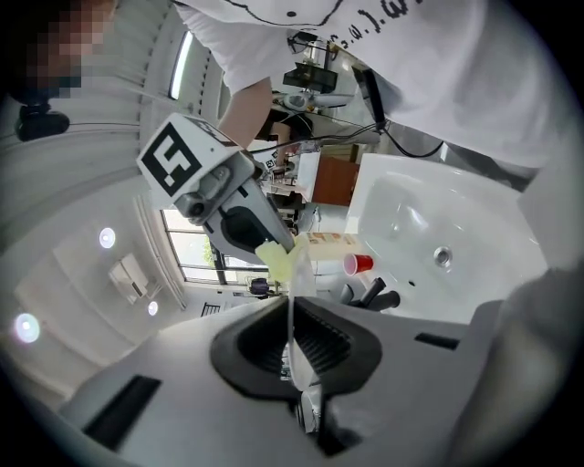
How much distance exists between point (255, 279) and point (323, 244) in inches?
199.63

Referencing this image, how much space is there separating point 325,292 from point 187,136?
1965 mm

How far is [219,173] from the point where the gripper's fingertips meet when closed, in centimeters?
13.6

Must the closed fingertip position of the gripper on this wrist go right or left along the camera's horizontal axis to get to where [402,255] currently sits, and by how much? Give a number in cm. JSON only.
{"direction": "right", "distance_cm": 30.1}

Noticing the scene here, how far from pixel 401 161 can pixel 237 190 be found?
43.1 centimetres

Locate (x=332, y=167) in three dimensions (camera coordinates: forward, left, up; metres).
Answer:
(1.055, -0.355, 0.522)

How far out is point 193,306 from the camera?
4743 mm

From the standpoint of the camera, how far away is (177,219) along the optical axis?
12.018ft

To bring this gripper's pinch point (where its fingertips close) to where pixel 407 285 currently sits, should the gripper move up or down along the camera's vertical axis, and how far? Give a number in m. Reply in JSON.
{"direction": "down", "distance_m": 0.088}

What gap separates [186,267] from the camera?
4477 millimetres

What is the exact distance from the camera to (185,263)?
4433mm

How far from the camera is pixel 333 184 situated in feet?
3.684

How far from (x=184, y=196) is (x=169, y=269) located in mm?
5846

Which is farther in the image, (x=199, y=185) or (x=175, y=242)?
(x=175, y=242)

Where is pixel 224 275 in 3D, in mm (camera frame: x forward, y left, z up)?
(4852, 2510, -1749)

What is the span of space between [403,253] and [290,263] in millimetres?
347

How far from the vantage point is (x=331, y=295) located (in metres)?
1.582

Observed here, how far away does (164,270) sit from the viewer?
3681mm

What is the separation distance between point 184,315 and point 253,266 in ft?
11.855

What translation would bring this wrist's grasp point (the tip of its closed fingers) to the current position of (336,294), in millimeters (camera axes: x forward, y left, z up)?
(1388, -543, -702)

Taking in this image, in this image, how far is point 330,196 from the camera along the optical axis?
116.8 centimetres

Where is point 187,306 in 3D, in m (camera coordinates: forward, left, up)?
(4.607, 4.319, -3.251)

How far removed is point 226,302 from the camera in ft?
16.557

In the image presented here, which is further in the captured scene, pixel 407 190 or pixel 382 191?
pixel 382 191

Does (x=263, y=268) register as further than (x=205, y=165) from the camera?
Yes

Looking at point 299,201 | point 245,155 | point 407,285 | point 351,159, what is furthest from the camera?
point 299,201

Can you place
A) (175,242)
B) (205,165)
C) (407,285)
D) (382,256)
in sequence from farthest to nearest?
(175,242) > (382,256) > (407,285) > (205,165)
